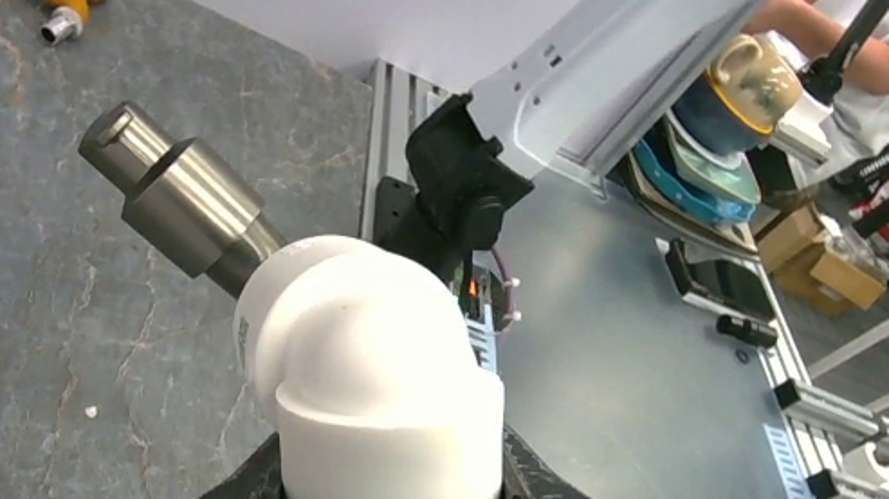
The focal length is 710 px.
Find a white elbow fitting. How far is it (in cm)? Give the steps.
Location: (356, 357)
Opposite edges: (281, 451), (503, 399)
Size in the image = sqrt((503 - 281)^2 + (451 - 399)^2) = 228 px
Real size: about 3.2 cm
Depth = focal length * real size / size in the image = 710 * 3.2 / 228 = 10.0 cm
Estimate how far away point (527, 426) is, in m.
0.564
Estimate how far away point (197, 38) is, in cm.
65.0
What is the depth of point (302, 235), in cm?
56.8
